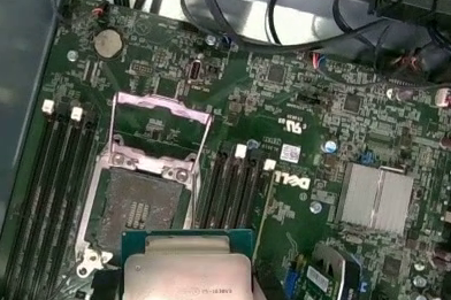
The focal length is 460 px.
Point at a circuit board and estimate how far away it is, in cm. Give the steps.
Pixel: (287, 137)
Endpoints: (24, 151), (444, 211)
Apparent span = sqrt((444 - 24)**2 + (211 - 151)**2) = 424 px
True span ~ 30.1 cm
Depth = focal length * true span / apparent span = 460 * 30.1 / 424 = 32.7 cm
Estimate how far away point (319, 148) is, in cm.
32.5
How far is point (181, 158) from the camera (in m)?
0.33
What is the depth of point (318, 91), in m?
0.33
